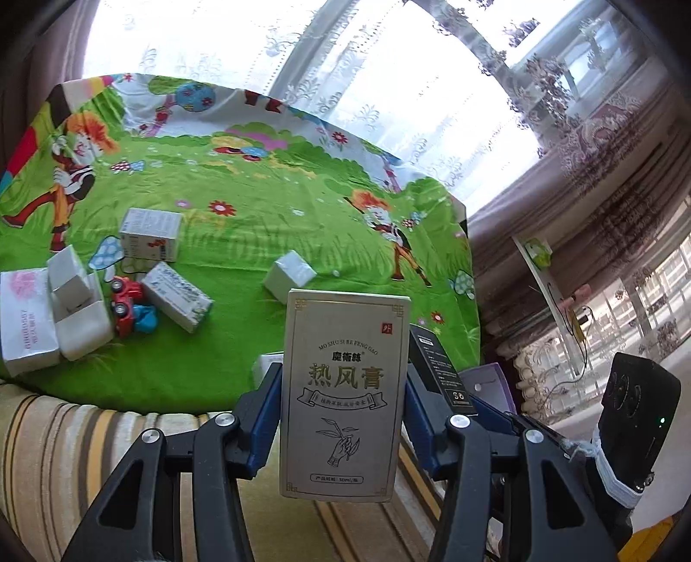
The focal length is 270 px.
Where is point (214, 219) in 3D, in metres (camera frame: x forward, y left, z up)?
(0.319, 0.169, 0.106)

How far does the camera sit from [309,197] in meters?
0.46

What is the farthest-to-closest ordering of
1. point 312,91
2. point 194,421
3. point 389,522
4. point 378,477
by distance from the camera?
point 312,91, point 194,421, point 389,522, point 378,477

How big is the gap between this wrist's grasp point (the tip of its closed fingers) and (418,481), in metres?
0.14

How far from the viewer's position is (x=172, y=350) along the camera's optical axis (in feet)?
0.70

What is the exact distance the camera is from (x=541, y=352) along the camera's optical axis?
1408mm

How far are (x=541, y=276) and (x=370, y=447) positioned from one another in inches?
47.33

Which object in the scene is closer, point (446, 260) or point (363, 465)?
point (363, 465)

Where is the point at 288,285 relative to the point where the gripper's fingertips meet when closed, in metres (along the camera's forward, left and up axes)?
(0.157, 0.056, 0.049)

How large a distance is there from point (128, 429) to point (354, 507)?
17.0 centimetres

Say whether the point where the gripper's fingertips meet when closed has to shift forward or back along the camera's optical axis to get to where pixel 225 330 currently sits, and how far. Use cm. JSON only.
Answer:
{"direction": "forward", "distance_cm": 12.6}

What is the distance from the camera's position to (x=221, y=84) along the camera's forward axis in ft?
1.38

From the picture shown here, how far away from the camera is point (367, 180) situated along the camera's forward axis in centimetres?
61.8

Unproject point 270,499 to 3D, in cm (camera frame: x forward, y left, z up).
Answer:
(12.9, 4.5, -12.7)

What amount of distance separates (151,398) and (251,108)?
0.61 m

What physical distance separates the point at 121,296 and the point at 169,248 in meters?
0.08

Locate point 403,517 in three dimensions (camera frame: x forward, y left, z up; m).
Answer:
(0.145, -0.047, -0.163)

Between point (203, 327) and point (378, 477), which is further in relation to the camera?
point (203, 327)

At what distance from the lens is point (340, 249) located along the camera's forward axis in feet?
1.38

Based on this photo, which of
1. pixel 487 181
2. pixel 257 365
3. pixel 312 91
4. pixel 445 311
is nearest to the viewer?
pixel 257 365

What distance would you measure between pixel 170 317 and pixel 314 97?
642 millimetres

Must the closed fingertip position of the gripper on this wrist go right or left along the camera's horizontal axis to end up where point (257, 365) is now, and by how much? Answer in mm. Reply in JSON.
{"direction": "left", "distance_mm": 76}

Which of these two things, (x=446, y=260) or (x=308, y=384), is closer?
(x=308, y=384)

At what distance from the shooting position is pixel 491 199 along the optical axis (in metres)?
0.95

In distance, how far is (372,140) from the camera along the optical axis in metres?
0.70

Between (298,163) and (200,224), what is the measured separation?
11.55 inches

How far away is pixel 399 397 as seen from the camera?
10.3 cm
